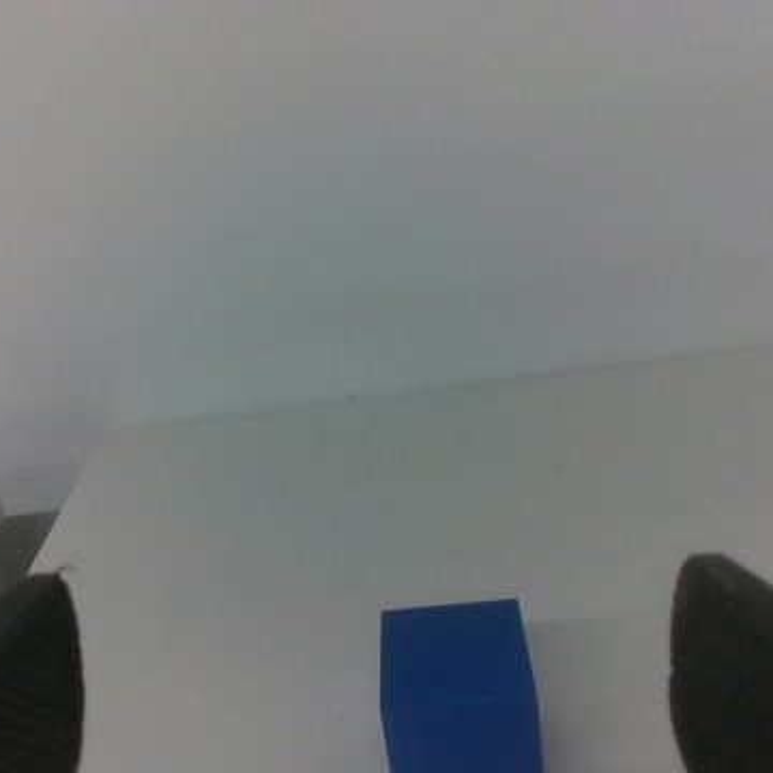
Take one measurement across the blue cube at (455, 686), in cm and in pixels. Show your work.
Actual size ≈ 5.0 cm
Endpoints: (381, 686), (533, 686)
Size in the image = 533 - 381 = 152 px
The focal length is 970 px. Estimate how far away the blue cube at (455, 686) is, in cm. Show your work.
Distance = focal length * actual size / size in the image = 970 * 5.0 / 152 = 31.9 cm
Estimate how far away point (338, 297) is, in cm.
61.6
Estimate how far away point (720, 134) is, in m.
0.57
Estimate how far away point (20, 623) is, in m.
0.10
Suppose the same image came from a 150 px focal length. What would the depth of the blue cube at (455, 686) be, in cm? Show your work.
Distance = focal length * actual size / size in the image = 150 * 5.0 / 152 = 4.9 cm
